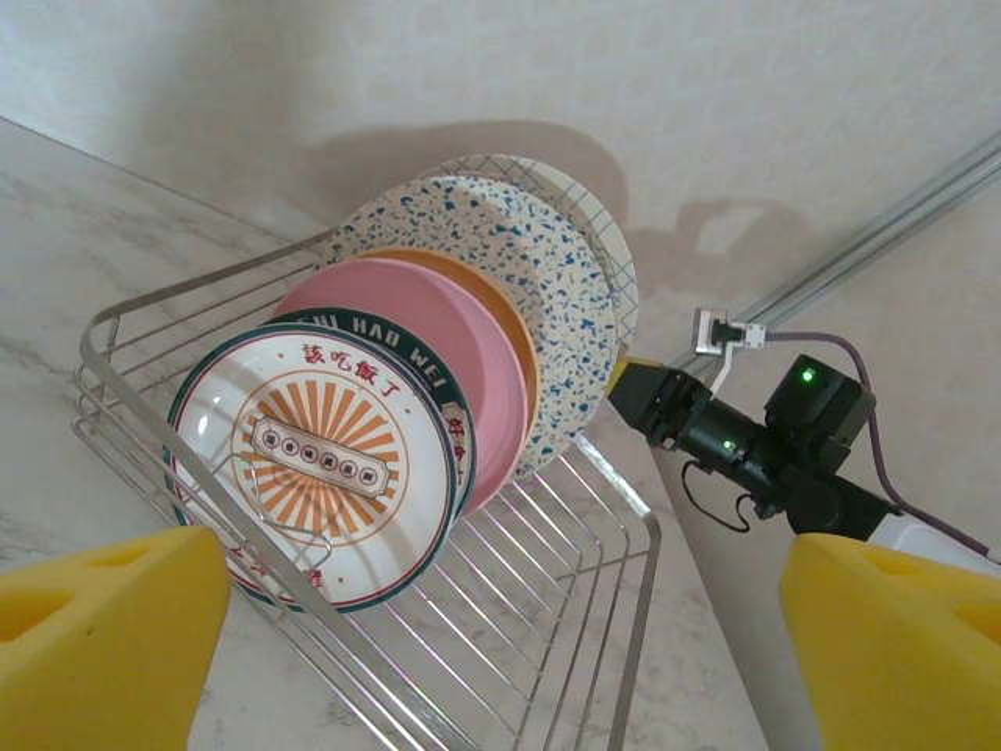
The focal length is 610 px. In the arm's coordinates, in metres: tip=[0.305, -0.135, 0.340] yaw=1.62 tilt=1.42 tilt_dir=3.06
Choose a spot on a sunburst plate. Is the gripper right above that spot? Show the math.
Sunburst plate: at (313, 460)
Where the gripper would land: below the picture
Gap right in the picture ≈ 0.043 m
Gap up in the picture ≈ 0.190 m
Picture right, in the arm's axes = (cos(yaw), sin(yaw)) = (cos(1.62), sin(1.62)) = (-0.049, 0.999)
Picture up, in the arm's axes = (-sin(yaw), cos(yaw)) = (-0.999, -0.049)
Move = gap right × picture right + gap up × picture up = 0.043 × (-0.049, 0.999) + 0.190 × (-0.999, -0.049) = (-0.192, 0.034) m
Target = tip + move = (0.305, -0.135) + (-0.192, 0.034) = (0.113, -0.101) m
Length of the move = √((-0.192)² + 0.034²) = 0.195 m
Lined up (within 0.02 m)? 0.195 ≥ 0.02, so no
